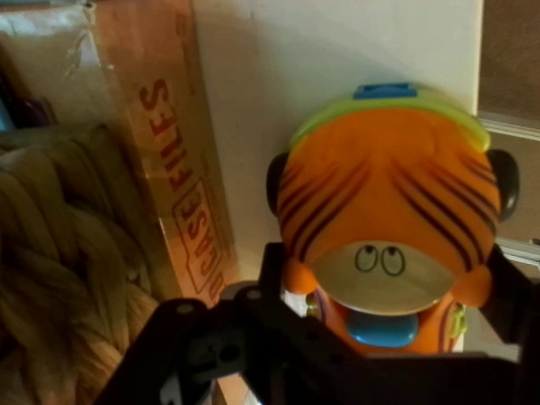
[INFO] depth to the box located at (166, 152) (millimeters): 158
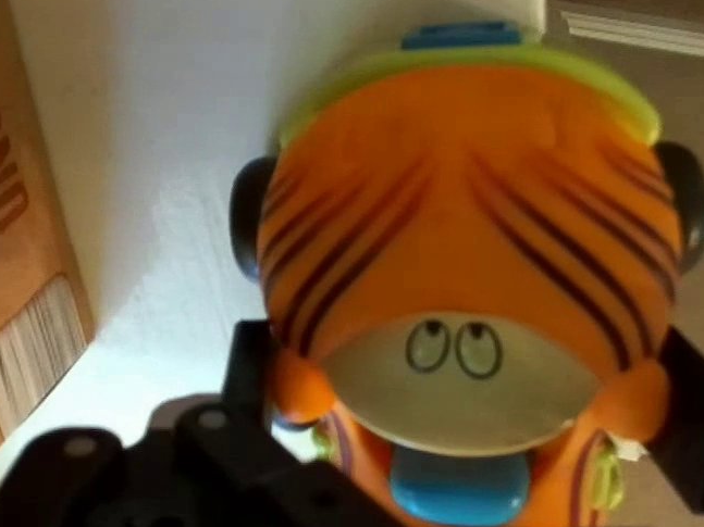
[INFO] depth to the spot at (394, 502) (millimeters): 168
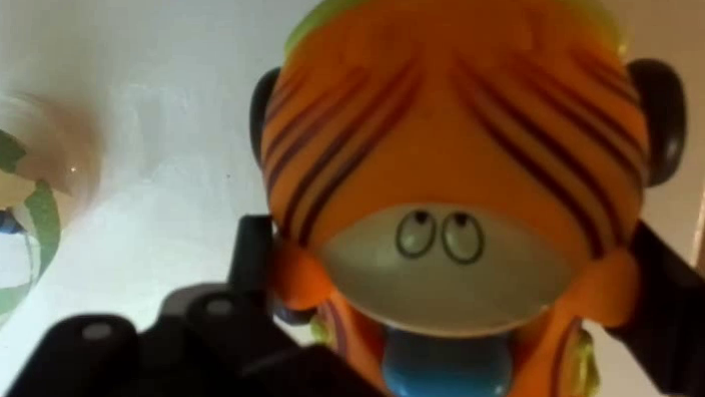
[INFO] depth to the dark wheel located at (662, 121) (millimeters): 156
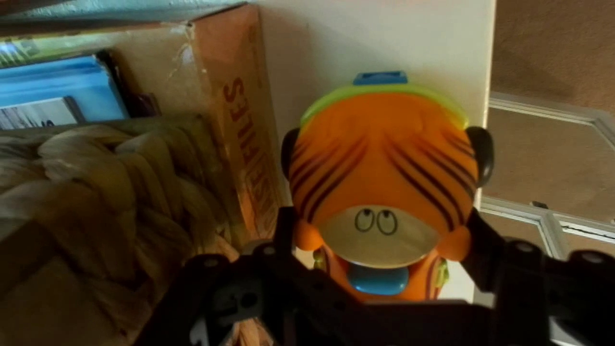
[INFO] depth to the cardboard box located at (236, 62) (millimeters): 160
